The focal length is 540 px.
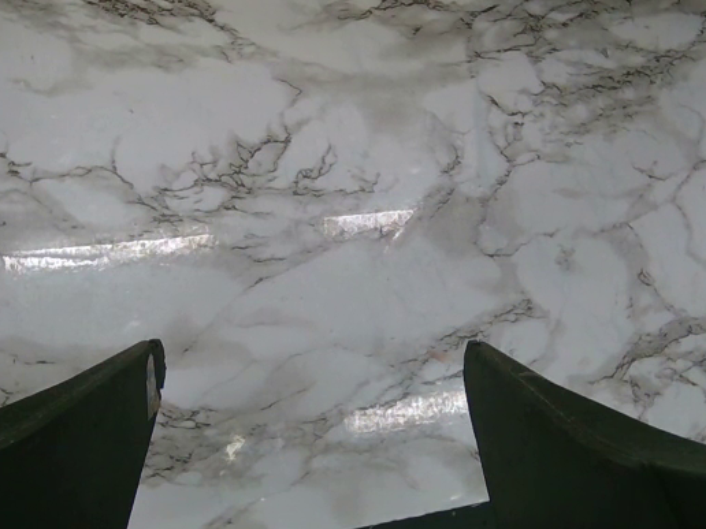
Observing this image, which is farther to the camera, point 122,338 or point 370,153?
point 370,153

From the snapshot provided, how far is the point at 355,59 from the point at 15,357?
0.803 feet

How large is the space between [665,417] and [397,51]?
293mm

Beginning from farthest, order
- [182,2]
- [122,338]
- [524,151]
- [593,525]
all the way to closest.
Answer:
[524,151]
[182,2]
[122,338]
[593,525]

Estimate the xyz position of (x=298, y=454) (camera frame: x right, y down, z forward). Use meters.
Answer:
(-0.030, 0.105, 0.291)

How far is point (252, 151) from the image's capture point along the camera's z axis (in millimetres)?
298

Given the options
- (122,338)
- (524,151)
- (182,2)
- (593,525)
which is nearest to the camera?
(593,525)

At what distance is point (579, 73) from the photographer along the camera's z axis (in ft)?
1.172

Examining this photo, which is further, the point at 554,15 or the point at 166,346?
the point at 554,15

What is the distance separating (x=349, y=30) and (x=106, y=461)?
10.99 inches

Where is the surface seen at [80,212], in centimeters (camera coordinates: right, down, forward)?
(-14.1, -2.7, 27.2)

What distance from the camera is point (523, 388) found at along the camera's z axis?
10.5 centimetres

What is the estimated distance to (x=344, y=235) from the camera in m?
0.307

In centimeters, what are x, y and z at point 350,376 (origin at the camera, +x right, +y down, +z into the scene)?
(-0.1, 6.4, 30.2)

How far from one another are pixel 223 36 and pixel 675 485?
30.4 centimetres

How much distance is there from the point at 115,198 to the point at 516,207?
0.234 metres

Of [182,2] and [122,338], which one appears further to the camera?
[182,2]

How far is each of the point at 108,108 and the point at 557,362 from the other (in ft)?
0.983

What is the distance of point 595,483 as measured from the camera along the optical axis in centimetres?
7.5

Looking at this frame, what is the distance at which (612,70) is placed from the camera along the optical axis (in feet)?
1.195

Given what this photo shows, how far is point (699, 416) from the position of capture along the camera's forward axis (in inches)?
14.22

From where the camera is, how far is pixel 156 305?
0.278 meters

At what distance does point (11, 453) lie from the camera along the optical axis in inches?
3.08
